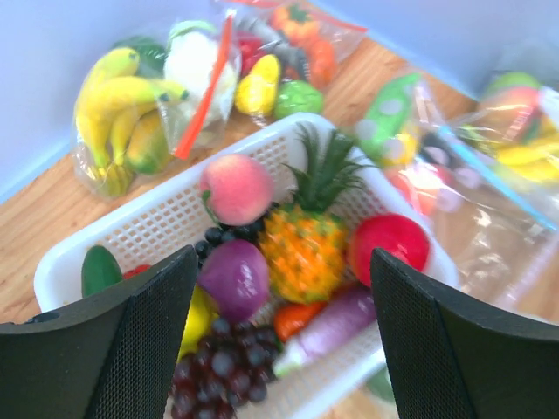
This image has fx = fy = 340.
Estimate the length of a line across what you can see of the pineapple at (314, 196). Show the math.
Real size: about 18.7 cm
Endpoints: (290, 300), (330, 133)
Size in pixels = sqrt((330 - 290)^2 + (300 - 133)^2) = 172 px
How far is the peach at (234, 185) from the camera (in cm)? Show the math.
Real size: about 7.2 cm
Endpoints: (214, 161), (260, 216)
Size in pixels = sqrt((260 - 214)^2 + (216 - 161)^2) = 72 px
Distance = focal length * real size / size in pixels = 340 * 7.2 / 72 = 34.0 cm
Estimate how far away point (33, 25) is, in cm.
38.2
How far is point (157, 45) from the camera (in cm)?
40.9
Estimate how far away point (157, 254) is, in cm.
41.2
